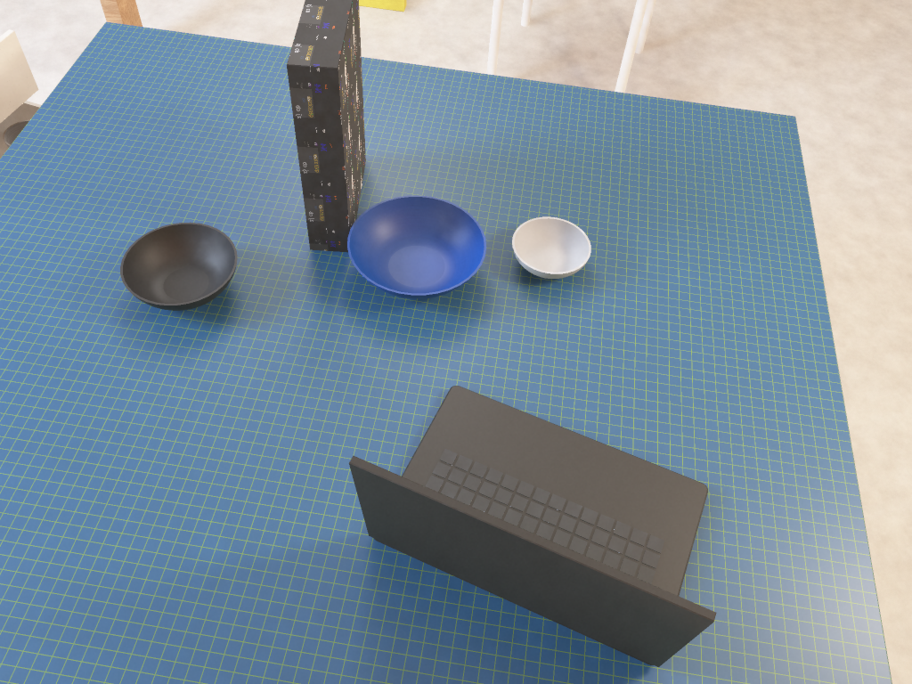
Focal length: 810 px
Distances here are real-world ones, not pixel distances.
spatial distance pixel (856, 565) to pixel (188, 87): 4ft
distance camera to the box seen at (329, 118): 3ft
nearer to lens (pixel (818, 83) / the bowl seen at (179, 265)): the bowl seen at (179, 265)
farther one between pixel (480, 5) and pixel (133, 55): pixel (480, 5)
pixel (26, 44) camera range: 8ft
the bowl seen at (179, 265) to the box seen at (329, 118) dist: 1ft
